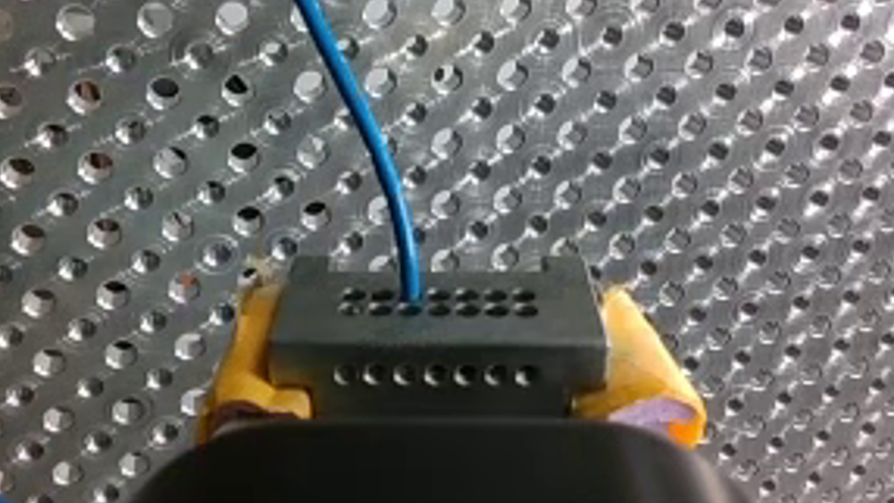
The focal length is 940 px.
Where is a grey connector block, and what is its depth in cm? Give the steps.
Location: (495, 348)
Edges: (270, 337), (604, 337)
Apparent span = 604 - 270 = 334 px
Real span ≈ 4.1 cm
Depth = focal length * real span / apparent span = 940 * 4.1 / 334 = 11.5 cm
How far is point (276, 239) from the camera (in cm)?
28.1
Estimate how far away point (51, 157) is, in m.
0.26
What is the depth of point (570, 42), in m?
0.28
